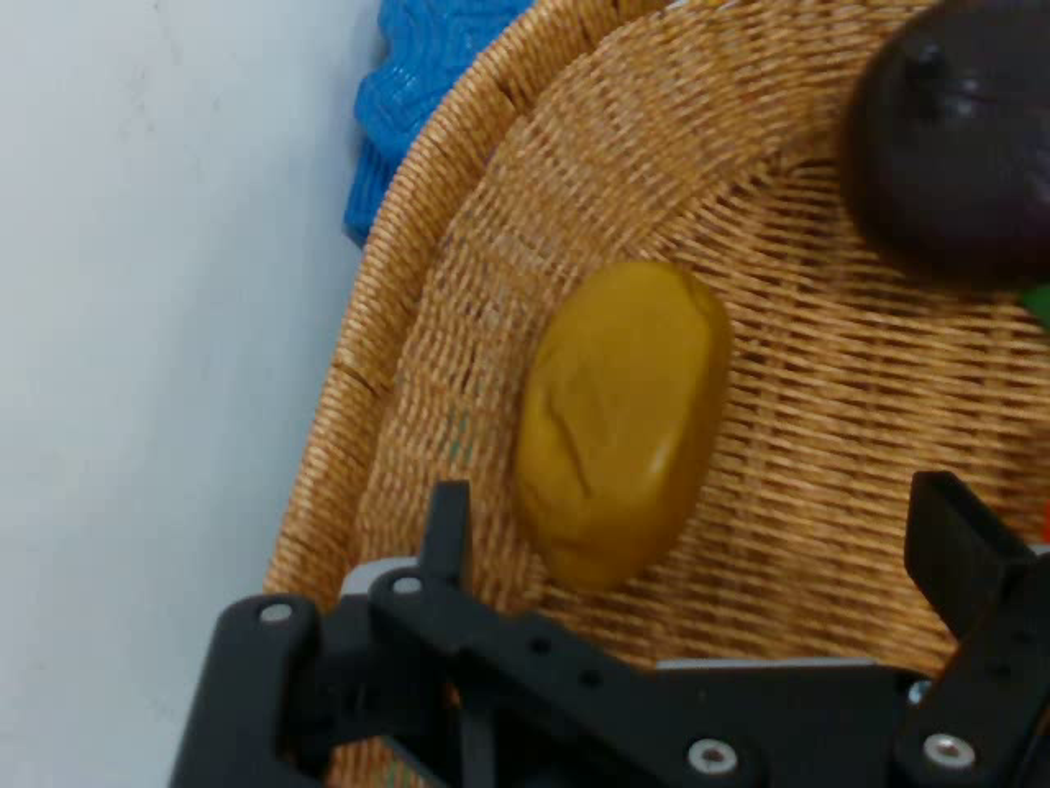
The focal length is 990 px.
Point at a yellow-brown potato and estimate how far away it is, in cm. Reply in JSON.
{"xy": [625, 389], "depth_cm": 25.6}
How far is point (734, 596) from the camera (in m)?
0.280
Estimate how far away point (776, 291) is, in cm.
30.9
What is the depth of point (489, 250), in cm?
31.2
